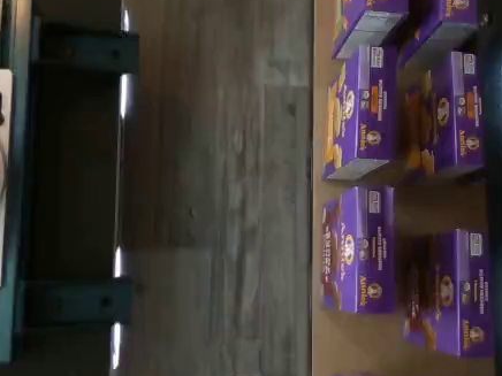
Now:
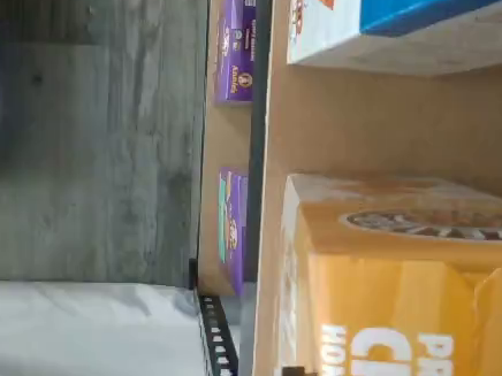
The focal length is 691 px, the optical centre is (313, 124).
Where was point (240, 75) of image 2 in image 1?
[368, 286]
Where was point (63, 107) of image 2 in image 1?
[165, 315]
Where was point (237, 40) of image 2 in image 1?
[364, 249]
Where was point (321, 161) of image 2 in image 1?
out of view
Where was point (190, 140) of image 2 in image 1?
[293, 344]
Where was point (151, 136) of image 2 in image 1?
[253, 342]
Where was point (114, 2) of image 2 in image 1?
[215, 204]
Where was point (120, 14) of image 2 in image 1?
[221, 215]
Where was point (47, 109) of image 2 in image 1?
[149, 319]
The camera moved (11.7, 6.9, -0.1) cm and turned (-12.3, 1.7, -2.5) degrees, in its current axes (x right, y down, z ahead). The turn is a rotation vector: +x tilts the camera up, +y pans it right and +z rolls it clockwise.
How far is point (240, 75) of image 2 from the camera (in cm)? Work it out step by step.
In image 1: (368, 286)
Lens distortion: small
Corrected for the turn = (368, 286) rotated by (12.3, -1.7, 2.5) degrees = (342, 136)
Shift in x = 342 - 240 = 102 px
Pixels from centre = 342 - 313 = 29 px
Depth = (focal length * move right - pixels from centre * move ahead) / shift = (691 * 11.7 - 29 * (-0.1)) / 102 = (8084.7 - (-2.9)) / 102 = 8087.6 / 102 = 79.3 cm
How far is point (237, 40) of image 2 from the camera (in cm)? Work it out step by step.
In image 1: (364, 249)
Lens distortion: small
Corrected for the turn = (364, 249) rotated by (12.3, -1.7, 2.5) degrees = (341, 101)
Shift in x = 341 - 237 = 104 px
Pixels from centre = 341 - 313 = 28 px
Depth = (focal length * move right - pixels from centre * move ahead) / shift = (691 * 11.7 - 28 * (-0.1)) / 104 = (8084.7 - (-2.8)) / 104 = 8087.5 / 104 = 77.8 cm
